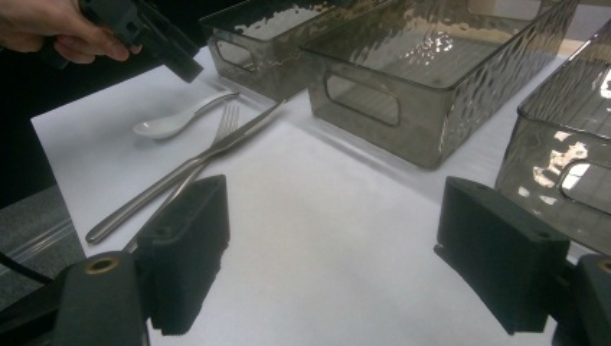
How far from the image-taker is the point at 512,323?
7.3 cm

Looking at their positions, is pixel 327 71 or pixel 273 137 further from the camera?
pixel 273 137

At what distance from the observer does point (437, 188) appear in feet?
0.807

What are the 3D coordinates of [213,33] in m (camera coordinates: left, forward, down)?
(0.115, 0.394, -0.176)

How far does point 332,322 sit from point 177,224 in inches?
5.68

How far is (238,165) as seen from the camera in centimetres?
30.3

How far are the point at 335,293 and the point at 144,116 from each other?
1.108 feet

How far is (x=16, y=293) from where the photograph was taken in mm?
997

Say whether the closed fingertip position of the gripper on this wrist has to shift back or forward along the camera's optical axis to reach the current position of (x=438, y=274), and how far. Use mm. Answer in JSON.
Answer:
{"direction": "forward", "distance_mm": 83}

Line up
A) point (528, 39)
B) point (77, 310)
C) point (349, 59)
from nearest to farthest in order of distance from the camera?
point (77, 310) → point (528, 39) → point (349, 59)

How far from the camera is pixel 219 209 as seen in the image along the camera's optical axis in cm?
9.1

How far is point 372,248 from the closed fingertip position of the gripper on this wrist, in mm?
120

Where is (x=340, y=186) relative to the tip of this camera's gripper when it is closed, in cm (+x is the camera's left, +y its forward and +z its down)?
(-2.1, 15.0, 0.5)

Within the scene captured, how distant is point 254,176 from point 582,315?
25.2cm

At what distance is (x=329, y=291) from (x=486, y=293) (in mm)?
130

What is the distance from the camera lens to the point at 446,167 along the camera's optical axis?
0.851 feet

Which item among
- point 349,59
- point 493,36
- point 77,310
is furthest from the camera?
point 493,36

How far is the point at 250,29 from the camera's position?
0.464m

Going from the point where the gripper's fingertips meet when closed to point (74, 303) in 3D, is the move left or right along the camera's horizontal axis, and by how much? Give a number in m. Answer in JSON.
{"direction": "left", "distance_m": 0.048}

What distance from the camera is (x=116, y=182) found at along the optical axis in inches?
12.30

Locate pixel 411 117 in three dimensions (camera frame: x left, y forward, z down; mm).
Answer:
(-81, 237, -42)

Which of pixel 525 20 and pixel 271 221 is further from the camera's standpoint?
pixel 525 20

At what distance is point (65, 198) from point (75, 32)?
0.513 ft

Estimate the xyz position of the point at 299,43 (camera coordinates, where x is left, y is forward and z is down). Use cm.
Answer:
(0.7, 34.9, -14.4)

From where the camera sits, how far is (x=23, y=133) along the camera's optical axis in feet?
3.537

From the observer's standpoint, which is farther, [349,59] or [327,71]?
[349,59]

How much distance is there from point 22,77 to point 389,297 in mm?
1253
